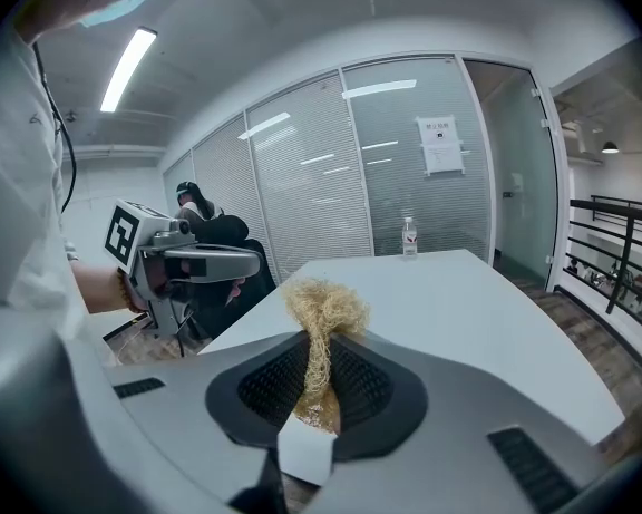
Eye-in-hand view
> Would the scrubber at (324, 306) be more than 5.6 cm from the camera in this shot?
yes
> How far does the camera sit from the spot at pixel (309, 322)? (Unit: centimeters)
about 10.0 cm
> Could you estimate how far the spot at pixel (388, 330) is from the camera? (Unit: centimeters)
about 39.0 cm
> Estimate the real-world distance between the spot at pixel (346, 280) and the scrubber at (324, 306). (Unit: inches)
about 25.1 in
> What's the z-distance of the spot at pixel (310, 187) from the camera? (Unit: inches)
about 56.8 in
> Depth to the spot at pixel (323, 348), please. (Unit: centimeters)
about 9.8 cm
